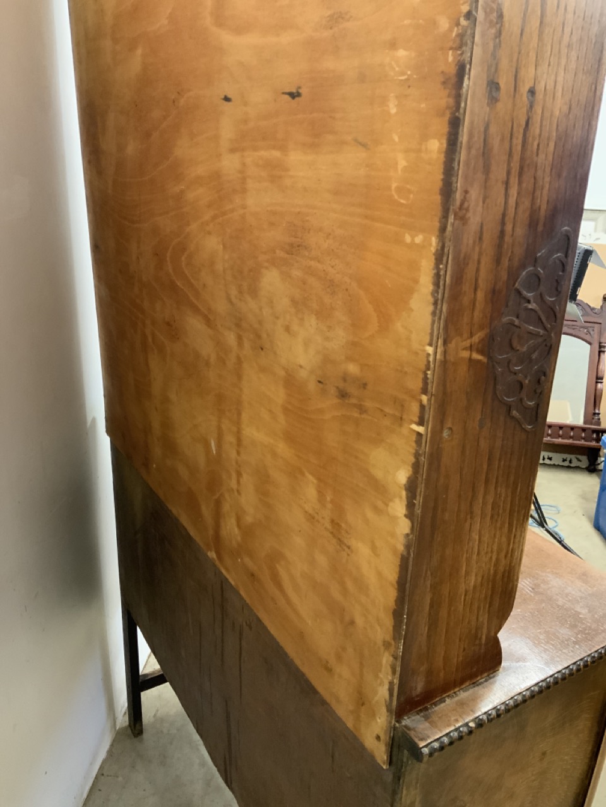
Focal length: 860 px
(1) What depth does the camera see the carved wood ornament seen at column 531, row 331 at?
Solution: 38.5 inches from the camera.
